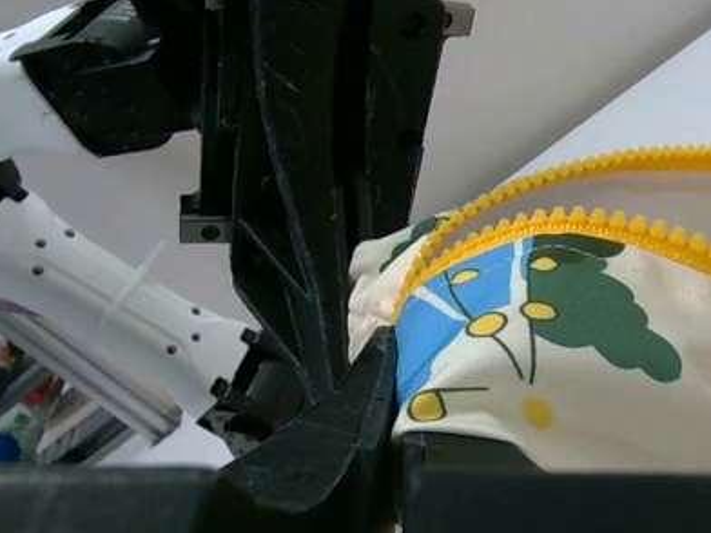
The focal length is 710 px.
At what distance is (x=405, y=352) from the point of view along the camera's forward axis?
11.2 cm

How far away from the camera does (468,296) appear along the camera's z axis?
110mm

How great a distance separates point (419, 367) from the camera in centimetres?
10.3

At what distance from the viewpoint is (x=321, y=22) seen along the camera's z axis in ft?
0.64

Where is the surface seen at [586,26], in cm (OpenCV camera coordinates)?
(25.0, -26.1, 74.4)

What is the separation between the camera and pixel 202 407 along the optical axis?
0.53 meters

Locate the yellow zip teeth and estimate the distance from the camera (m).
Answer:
(693,249), 0.117 m

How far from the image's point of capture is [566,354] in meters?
0.09

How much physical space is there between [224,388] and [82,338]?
10.5 cm

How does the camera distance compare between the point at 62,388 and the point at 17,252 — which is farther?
the point at 62,388

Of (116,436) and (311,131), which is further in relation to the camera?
(116,436)

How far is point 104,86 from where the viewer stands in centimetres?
31.2

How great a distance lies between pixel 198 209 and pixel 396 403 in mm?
160

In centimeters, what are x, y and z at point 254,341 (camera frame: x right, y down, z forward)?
(-7.3, 5.6, 54.0)

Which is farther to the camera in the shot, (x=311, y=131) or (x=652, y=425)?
(x=311, y=131)

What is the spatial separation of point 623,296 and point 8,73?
32.1 cm

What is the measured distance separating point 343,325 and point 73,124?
21.2 cm

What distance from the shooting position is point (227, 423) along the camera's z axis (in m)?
0.53
